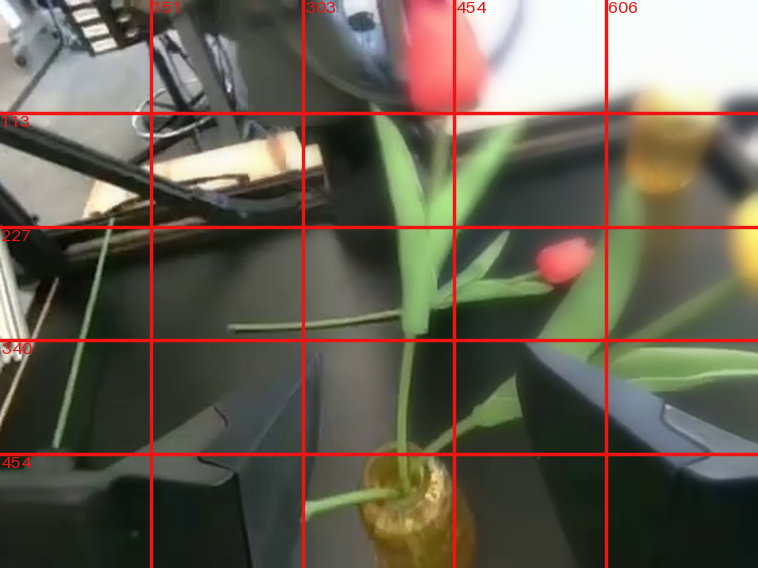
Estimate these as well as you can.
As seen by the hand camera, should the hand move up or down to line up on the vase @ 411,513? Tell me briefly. Move the hand down.
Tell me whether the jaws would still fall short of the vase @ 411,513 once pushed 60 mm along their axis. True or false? True.
